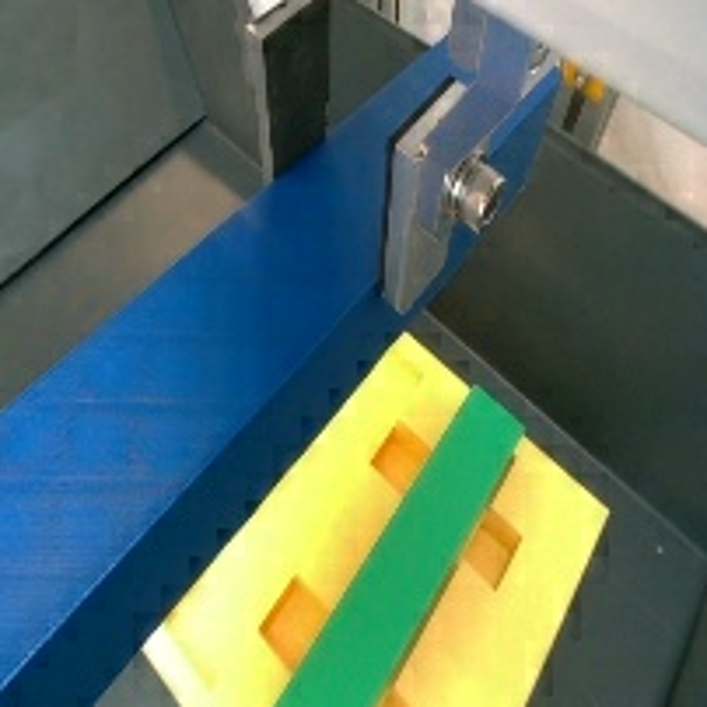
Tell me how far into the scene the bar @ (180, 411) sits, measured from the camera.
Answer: 122 millimetres
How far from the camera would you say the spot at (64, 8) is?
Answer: 476 millimetres
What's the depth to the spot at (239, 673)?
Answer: 296 millimetres
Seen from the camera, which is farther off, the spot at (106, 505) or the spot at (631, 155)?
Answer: The spot at (631, 155)
